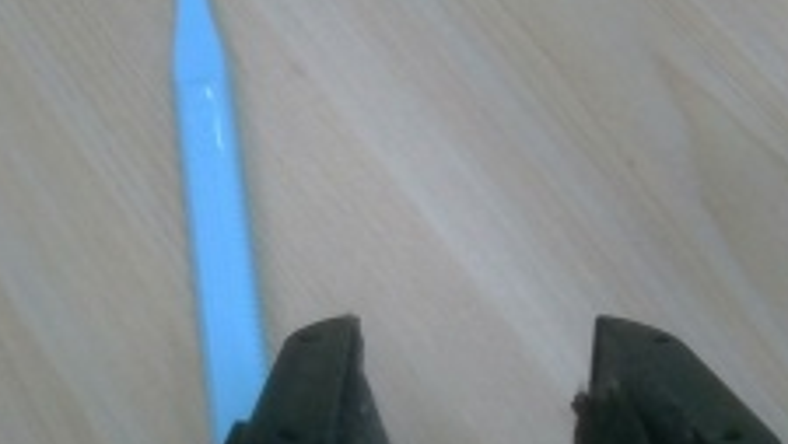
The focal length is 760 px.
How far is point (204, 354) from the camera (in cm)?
15.3
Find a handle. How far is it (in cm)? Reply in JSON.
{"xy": [215, 204], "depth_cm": 15.8}
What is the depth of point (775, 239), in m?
0.17
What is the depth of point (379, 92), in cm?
17.6
